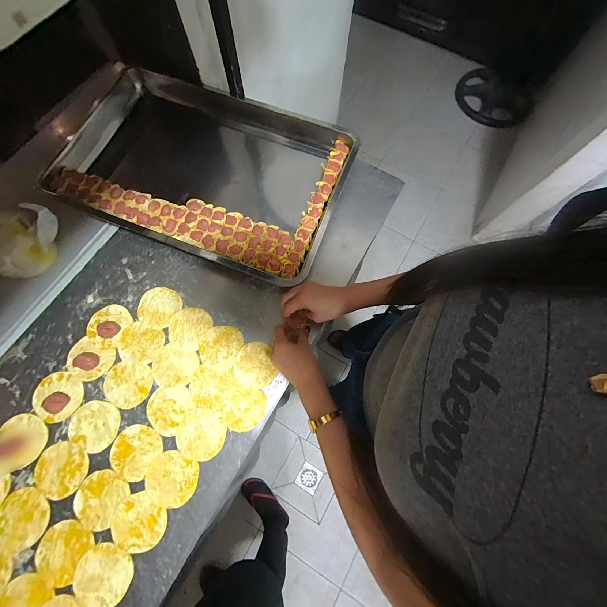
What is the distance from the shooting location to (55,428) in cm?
44.8

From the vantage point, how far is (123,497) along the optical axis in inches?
16.60

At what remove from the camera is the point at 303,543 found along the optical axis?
1.069 m

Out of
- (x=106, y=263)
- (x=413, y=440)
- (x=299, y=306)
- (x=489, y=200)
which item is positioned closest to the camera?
(x=413, y=440)

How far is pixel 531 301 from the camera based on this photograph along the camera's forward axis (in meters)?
0.165

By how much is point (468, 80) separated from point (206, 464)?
252.9cm

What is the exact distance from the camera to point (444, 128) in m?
1.617

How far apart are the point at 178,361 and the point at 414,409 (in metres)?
0.435

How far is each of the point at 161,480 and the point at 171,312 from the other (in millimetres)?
288

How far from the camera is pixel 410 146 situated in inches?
60.56

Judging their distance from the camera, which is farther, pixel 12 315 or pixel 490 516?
pixel 12 315

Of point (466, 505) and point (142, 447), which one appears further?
point (142, 447)

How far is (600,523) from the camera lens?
0.353 ft

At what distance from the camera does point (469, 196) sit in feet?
5.067

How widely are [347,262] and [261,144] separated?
1.191ft

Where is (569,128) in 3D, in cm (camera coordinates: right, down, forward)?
(129.1, -84.8, 126.2)

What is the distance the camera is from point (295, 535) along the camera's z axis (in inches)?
42.18

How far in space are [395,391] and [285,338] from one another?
0.252 m

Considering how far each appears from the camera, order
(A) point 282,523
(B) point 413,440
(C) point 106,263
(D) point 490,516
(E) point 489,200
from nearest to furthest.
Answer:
(D) point 490,516, (B) point 413,440, (C) point 106,263, (A) point 282,523, (E) point 489,200

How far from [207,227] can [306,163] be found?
29.3cm

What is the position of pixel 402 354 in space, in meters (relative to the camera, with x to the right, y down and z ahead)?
(0.088, 0.046, 0.230)

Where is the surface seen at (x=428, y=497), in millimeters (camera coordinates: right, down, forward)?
(77, 119, 159)

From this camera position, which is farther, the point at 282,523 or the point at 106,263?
the point at 282,523
